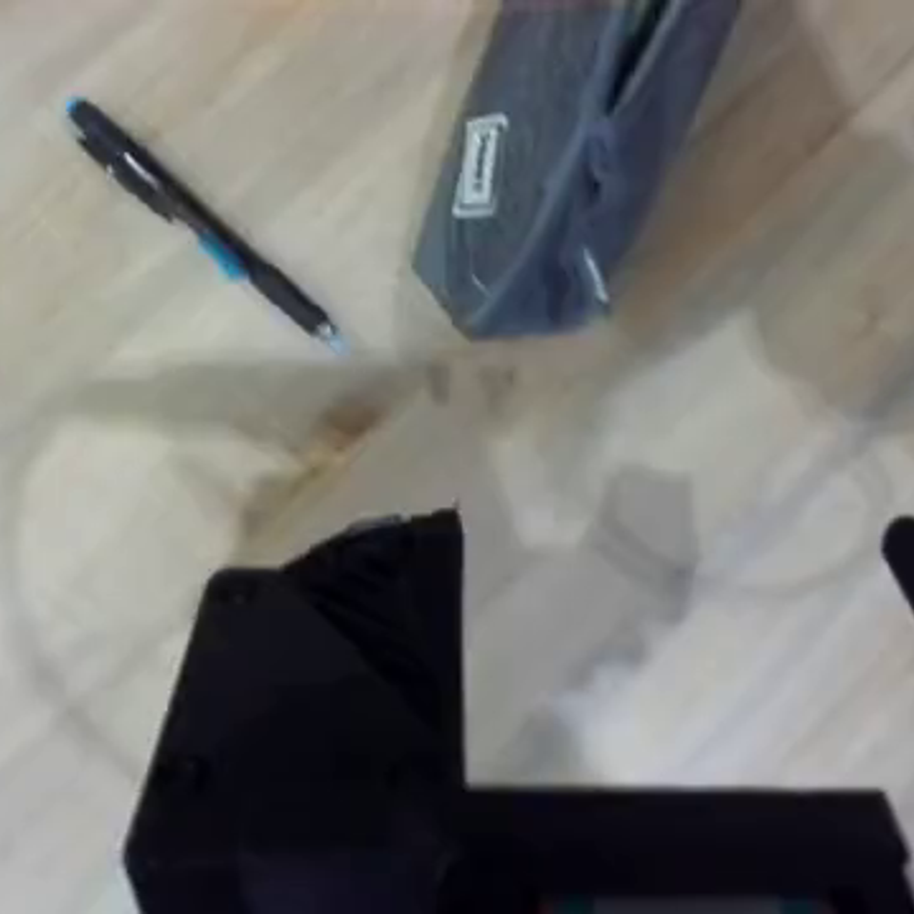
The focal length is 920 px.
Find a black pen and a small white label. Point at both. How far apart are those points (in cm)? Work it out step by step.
Black pen: pixel (107, 143), depth ≈ 35.8 cm
Small white label: pixel (481, 153), depth ≈ 34.7 cm
Difference in the image plane ≈ 14.5 cm
Depth difference = 35.8 − 34.7 = 1.1 cm
Total distance = √(difference in the image plane² + depth difference²) = √(14.5² + 1.1²) = 14.5 cm
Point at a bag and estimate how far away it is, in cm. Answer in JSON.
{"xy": [592, 72], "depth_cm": 30.3}
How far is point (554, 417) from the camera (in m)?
0.399
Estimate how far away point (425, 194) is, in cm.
39.0
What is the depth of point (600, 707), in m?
0.402
